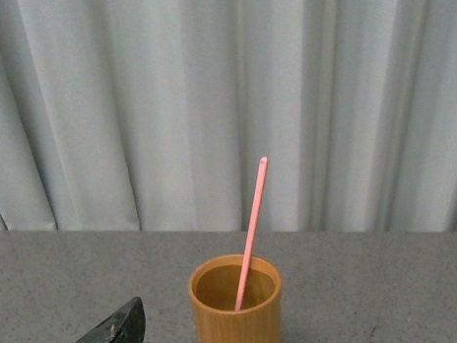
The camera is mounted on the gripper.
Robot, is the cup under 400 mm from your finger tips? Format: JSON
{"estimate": true}

